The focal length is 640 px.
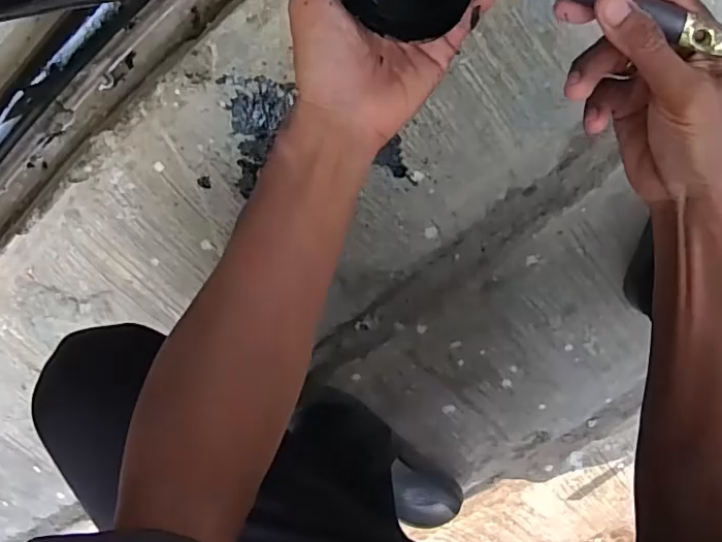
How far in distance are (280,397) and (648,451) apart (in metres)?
0.211

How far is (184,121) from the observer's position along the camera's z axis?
50.3cm

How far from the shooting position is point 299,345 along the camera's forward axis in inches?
13.63

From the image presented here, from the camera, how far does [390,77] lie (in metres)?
0.337

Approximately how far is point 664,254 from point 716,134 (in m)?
0.077

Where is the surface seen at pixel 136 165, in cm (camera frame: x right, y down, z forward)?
(-19.6, -8.6, 52.3)

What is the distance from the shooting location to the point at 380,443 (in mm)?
662

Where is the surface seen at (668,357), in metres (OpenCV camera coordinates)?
(0.166, 0.053, 0.318)

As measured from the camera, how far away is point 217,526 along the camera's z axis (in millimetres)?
302

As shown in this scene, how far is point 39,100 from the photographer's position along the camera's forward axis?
454mm

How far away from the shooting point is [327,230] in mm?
342

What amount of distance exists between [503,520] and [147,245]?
1.993 feet

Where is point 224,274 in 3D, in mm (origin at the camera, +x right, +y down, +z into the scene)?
(-71, 3, 331)

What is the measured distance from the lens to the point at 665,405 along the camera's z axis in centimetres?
32.0

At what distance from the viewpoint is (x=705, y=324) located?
11.70 inches
